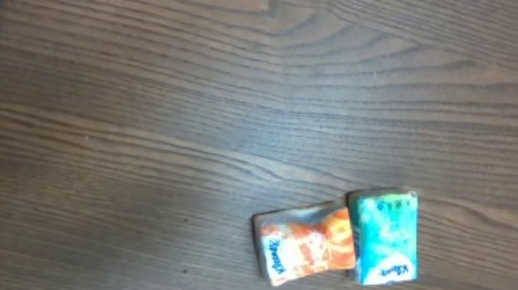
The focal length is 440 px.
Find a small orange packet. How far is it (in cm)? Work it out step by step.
Pixel: (304, 235)
Opposite edges: (258, 251), (351, 235)
Span in the image = sqrt((351 - 258)**2 + (251 - 235)**2) = 94 px
Actual span ~ 7.5 cm
Distance = focal length * actual span / span in the image = 440 * 7.5 / 94 = 35.1 cm
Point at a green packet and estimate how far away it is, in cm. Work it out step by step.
Pixel: (385, 206)
Opposite edges: (382, 189), (388, 283)
Span in the image = sqrt((388 - 382)**2 + (283 - 189)**2) = 94 px
Actual span ~ 7.6 cm
Distance = focal length * actual span / span in the image = 440 * 7.6 / 94 = 35.6 cm
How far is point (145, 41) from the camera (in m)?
0.335
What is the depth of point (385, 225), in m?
0.350
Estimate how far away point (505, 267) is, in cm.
40.6
